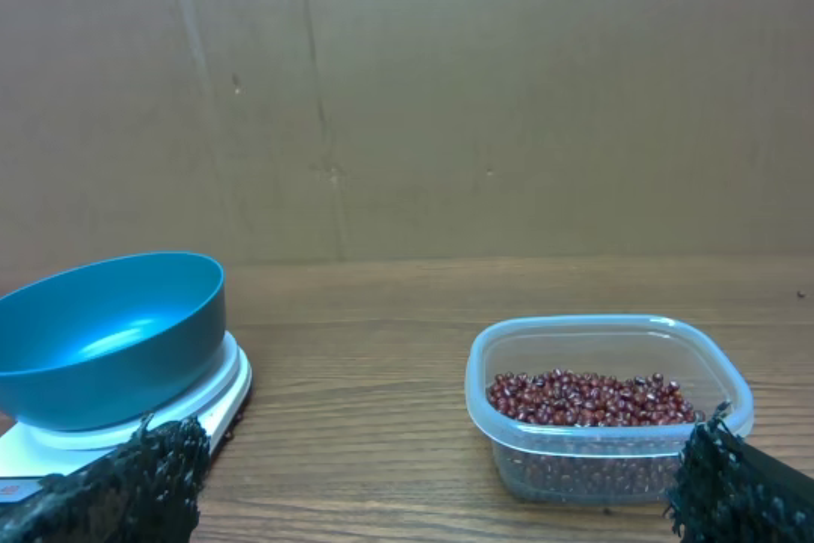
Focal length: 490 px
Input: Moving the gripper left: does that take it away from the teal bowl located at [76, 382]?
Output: Nope
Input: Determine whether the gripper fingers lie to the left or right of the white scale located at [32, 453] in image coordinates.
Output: Right
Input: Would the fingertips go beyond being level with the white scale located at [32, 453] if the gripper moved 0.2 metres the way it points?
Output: Yep
